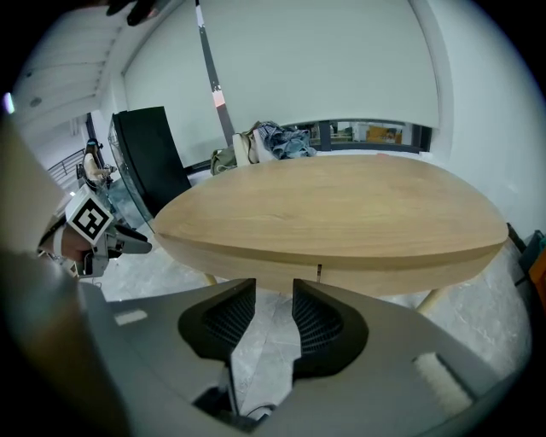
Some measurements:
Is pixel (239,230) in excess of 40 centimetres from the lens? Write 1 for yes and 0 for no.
0

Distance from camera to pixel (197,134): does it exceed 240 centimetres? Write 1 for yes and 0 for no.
0

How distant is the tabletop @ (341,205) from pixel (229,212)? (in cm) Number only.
18

